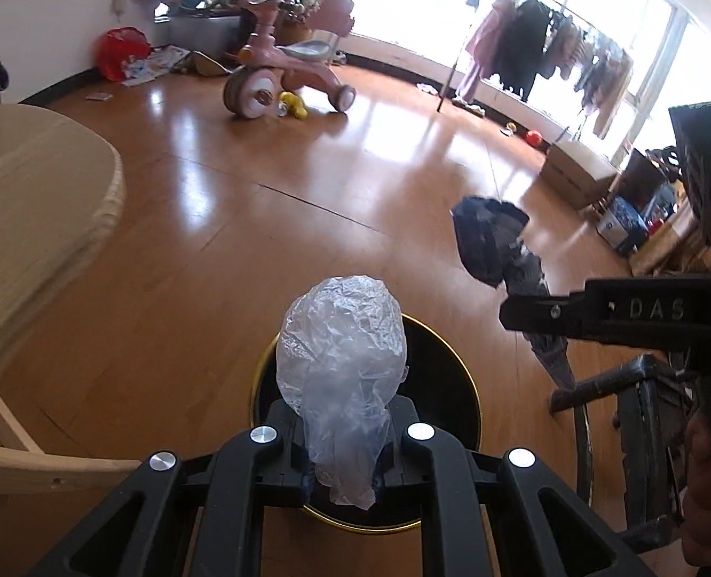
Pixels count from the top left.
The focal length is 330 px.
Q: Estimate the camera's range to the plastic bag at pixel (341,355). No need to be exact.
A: Estimated at 8 cm.
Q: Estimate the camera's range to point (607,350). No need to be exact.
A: Estimated at 91 cm.
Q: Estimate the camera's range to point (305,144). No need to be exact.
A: Estimated at 113 cm.
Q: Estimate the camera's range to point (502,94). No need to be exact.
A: Estimated at 231 cm.
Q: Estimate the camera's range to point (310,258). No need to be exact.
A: Estimated at 76 cm.
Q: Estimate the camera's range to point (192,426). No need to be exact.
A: Estimated at 45 cm.
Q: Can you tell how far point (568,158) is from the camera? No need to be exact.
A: The camera is 162 cm from point (568,158).
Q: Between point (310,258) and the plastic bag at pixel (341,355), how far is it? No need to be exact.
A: roughly 69 cm
